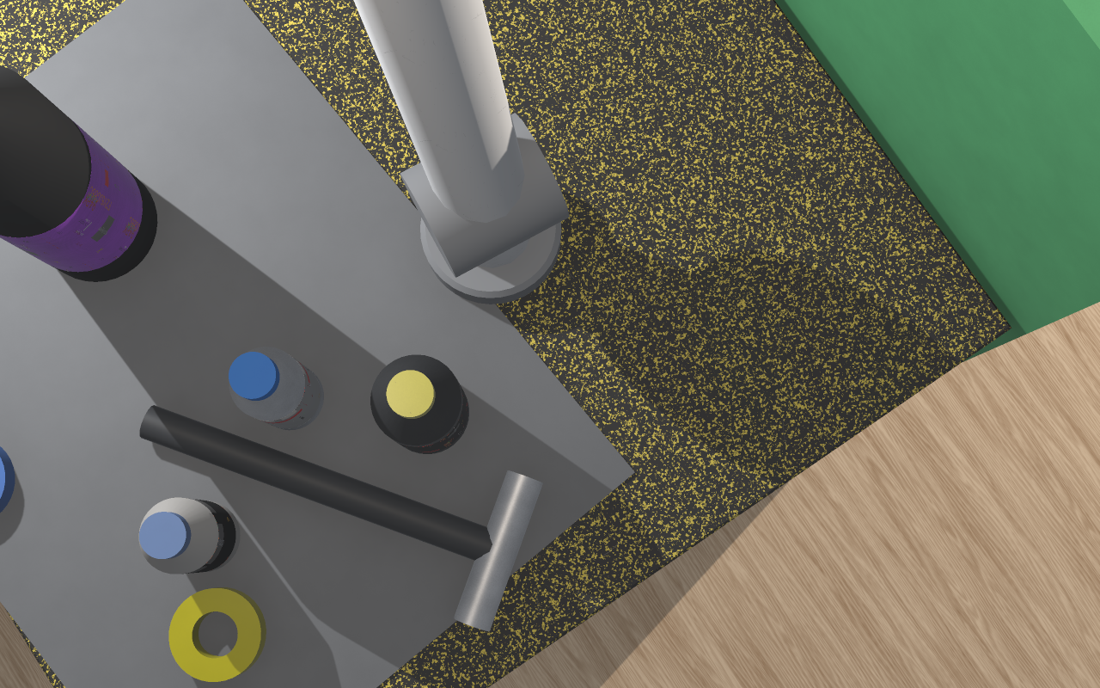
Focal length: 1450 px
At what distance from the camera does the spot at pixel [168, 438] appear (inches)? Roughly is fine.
Roughly 40 in.

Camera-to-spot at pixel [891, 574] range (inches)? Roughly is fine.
The depth is 67 in.

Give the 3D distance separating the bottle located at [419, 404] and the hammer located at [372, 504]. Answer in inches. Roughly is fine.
My estimate is 5 in.

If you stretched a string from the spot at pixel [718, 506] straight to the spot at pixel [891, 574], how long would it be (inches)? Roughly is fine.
It comes to 28 in.

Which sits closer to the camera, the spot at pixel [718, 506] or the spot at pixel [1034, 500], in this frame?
The spot at pixel [718, 506] is nearer.

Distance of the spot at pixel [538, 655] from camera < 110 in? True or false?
True.

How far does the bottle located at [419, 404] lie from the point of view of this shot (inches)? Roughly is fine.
About 36 in from the camera.

